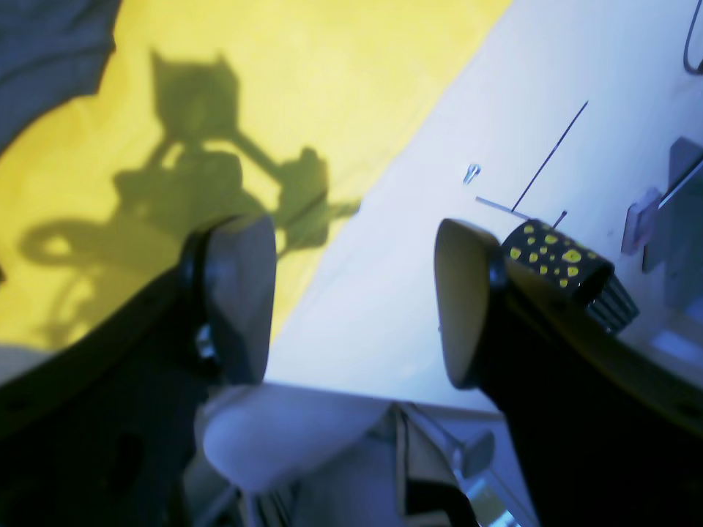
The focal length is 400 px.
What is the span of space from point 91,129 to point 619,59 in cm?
45.6

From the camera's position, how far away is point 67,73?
0.582ft

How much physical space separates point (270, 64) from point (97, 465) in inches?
8.54

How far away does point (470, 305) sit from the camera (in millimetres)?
93

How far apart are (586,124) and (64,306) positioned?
49.7 centimetres

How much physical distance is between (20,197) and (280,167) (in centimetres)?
13.8

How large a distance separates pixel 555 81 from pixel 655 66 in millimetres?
171

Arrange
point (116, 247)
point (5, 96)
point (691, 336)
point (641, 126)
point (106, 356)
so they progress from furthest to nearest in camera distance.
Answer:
point (691, 336), point (641, 126), point (116, 247), point (5, 96), point (106, 356)

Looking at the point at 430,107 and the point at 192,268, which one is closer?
the point at 192,268

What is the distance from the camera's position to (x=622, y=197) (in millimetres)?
599

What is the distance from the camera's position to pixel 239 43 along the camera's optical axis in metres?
0.209

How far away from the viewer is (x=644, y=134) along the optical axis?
51.3 cm

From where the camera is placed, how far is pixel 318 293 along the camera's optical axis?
361 millimetres

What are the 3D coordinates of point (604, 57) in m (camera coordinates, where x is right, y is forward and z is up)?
(0.238, 0.377, 0.194)

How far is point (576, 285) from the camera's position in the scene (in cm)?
41.8

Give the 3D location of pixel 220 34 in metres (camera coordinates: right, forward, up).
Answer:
(-0.066, 0.202, 0.116)

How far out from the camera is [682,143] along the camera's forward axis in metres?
0.592

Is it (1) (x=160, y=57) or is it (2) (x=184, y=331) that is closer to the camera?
(2) (x=184, y=331)

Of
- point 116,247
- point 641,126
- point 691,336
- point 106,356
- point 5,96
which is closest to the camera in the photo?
point 106,356

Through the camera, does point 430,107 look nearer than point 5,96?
No

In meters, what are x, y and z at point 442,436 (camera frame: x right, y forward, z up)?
(0.187, 0.824, -0.356)

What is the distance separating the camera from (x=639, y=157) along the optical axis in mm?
544

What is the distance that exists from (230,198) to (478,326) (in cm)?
20.8
